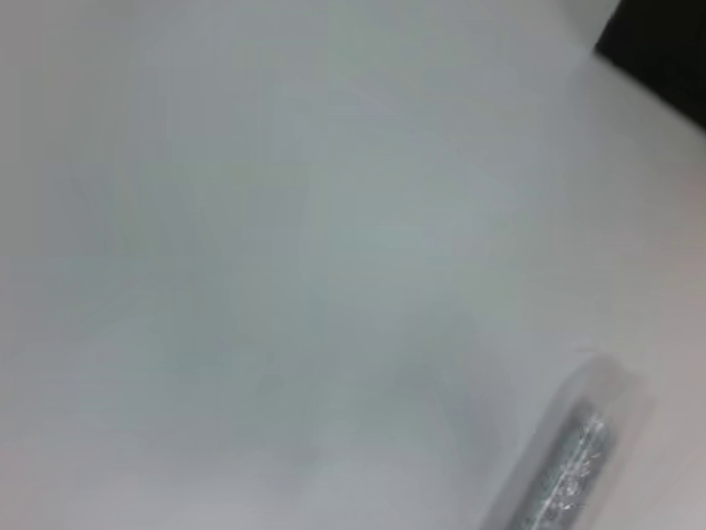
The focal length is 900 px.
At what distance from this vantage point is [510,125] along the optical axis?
0.965 feet

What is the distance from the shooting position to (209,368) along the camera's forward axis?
276mm

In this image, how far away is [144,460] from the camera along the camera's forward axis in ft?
0.887

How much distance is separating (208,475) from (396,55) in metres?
0.148

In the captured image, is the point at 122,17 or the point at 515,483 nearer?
the point at 515,483

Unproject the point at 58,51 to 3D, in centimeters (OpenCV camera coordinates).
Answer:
(-10.0, -7.2, 30.2)

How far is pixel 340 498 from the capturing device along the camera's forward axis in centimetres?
26.8

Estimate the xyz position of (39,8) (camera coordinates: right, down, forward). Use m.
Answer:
(-0.108, -0.088, 0.306)

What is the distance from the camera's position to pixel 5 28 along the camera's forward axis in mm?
304

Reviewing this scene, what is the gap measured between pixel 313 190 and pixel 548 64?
0.089 m

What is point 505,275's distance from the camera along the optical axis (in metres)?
0.282

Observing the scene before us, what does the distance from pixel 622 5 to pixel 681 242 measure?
77 millimetres

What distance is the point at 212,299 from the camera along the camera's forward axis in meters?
0.281

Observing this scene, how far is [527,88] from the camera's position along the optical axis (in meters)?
0.297

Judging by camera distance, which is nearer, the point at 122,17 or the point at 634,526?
the point at 634,526

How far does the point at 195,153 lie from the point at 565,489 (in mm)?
155

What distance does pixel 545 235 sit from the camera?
0.285 meters

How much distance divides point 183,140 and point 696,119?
6.34 inches

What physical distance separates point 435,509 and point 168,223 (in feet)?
0.396

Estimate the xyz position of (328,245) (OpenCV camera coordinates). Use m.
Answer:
(-0.008, -0.006, 0.285)
